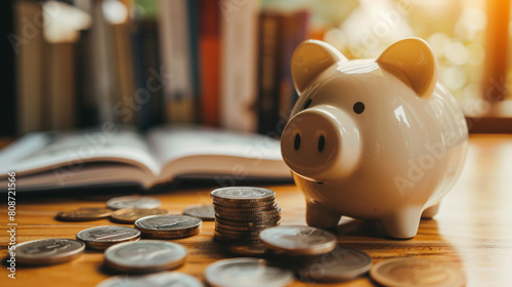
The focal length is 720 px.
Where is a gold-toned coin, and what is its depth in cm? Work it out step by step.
Position in the image: (134, 214)
Edge pixels: (111, 217), (166, 210)
Size in the image = sqrt((166 - 111)^2 + (217 - 210)^2) = 55 px
True size ≈ 2.3 cm
Depth = focal length * true size / size in the image = 720 * 2.3 / 55 = 30.1 cm
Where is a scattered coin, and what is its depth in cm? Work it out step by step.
Position in the image: (144, 256)
Edge pixels: (104, 257), (185, 254)
Size in the image = sqrt((185 - 104)^2 + (257 - 254)^2) = 81 px
True size ≈ 2.7 cm
Depth = focal length * true size / size in the image = 720 * 2.7 / 81 = 24.0 cm
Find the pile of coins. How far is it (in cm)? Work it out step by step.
Position in the image: (244, 213)
Edge pixels: (215, 218), (279, 206)
Size in the image = sqrt((279 - 215)^2 + (218 - 206)^2) = 65 px
True size ≈ 2.4 cm
Depth = focal length * true size / size in the image = 720 * 2.4 / 65 = 26.6 cm
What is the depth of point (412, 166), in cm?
25.6
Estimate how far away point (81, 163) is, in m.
0.340
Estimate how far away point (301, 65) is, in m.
0.291
